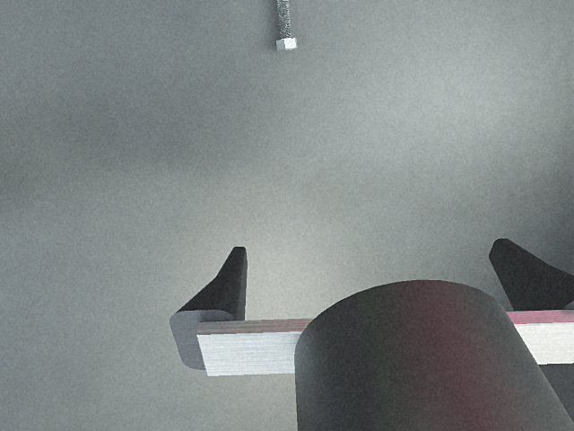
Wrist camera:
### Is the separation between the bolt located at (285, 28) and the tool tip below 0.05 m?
no

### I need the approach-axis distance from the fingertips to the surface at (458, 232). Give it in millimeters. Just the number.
88

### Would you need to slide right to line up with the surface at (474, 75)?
yes

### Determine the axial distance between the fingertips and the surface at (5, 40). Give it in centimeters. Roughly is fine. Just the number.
4

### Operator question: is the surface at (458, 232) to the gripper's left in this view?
no

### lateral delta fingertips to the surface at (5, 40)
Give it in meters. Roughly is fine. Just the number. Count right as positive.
-0.15

